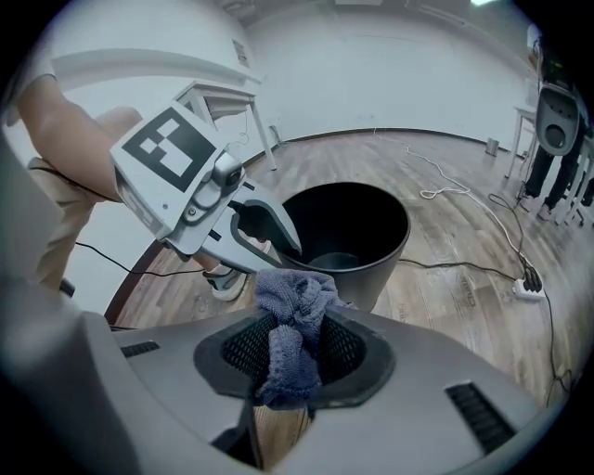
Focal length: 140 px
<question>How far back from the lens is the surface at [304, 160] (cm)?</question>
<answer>Roughly 145.9cm.</answer>
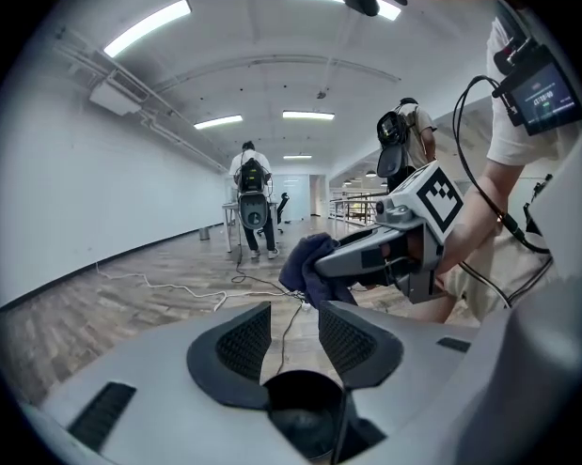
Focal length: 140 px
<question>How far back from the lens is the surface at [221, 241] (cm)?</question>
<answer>Roughly 292.9cm.</answer>
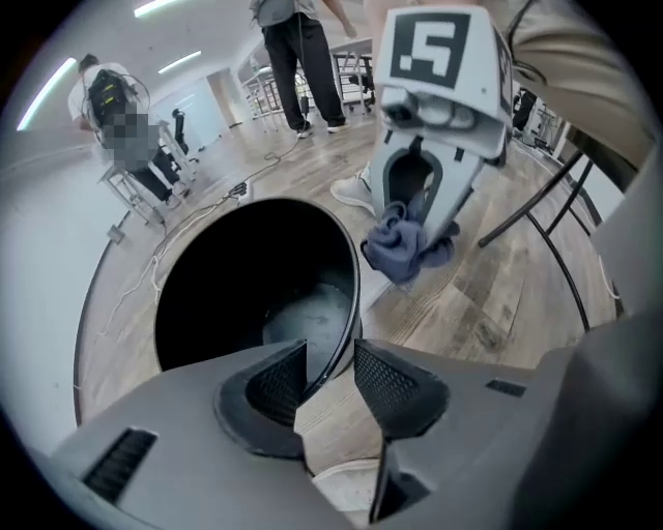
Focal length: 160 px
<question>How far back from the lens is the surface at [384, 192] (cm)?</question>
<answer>Roughly 14.1cm.</answer>
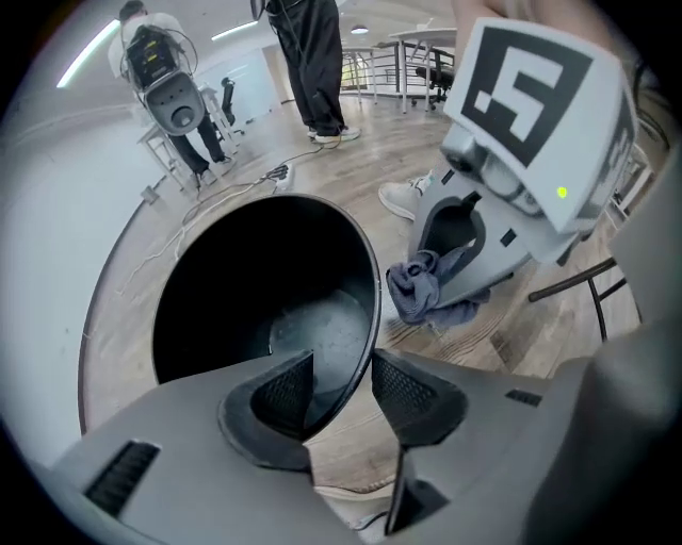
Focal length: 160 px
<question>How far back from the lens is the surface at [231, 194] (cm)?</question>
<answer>Roughly 75.3cm.</answer>
